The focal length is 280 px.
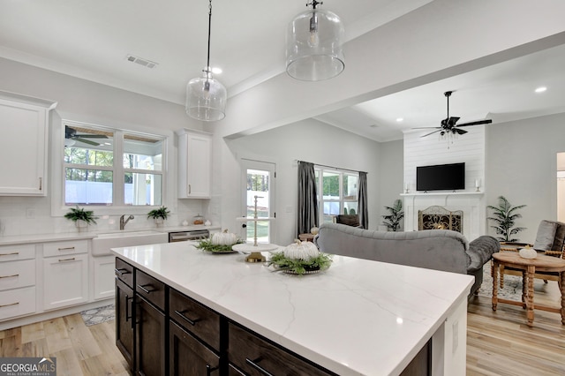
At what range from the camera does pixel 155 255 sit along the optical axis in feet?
6.92

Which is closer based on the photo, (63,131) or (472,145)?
(63,131)

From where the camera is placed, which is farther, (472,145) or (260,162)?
(472,145)

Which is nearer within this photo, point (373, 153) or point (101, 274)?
point (101, 274)

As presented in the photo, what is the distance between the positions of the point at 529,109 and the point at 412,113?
229 centimetres

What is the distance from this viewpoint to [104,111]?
406 centimetres

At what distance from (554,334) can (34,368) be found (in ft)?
15.6

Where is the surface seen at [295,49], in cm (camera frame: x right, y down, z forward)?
(8, -85, 174)

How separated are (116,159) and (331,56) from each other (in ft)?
12.2

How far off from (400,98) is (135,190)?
488cm

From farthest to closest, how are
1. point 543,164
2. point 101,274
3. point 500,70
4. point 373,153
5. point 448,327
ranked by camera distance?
point 373,153, point 543,164, point 500,70, point 101,274, point 448,327

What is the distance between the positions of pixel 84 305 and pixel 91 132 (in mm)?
2309

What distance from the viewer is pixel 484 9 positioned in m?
2.10

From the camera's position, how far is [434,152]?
23.8 ft

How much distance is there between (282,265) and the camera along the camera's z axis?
1556 millimetres

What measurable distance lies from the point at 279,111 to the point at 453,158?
17.4 feet

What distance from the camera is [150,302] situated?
5.65ft

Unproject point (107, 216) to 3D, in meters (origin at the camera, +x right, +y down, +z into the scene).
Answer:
(-2.49, 0.41, 4.03)

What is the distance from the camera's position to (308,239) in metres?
5.44

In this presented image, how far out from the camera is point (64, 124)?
12.2ft

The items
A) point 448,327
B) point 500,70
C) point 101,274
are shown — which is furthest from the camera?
point 500,70

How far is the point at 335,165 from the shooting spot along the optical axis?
7.05m

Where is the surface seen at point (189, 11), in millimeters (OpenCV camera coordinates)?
(-883, -1679, 2693)
